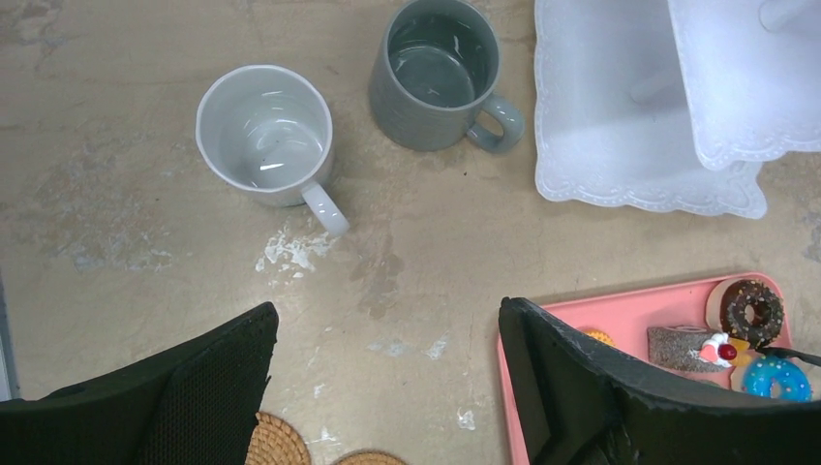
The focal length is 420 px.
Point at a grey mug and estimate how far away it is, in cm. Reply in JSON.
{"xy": [435, 77], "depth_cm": 37.8}
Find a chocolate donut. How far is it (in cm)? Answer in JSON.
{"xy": [744, 293], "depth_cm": 38.8}
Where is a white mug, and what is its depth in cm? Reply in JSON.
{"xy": [263, 131], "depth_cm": 35.1}
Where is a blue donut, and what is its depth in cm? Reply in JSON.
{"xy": [771, 372], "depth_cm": 38.7}
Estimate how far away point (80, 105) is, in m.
0.338
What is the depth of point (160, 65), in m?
0.351
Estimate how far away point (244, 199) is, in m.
0.353
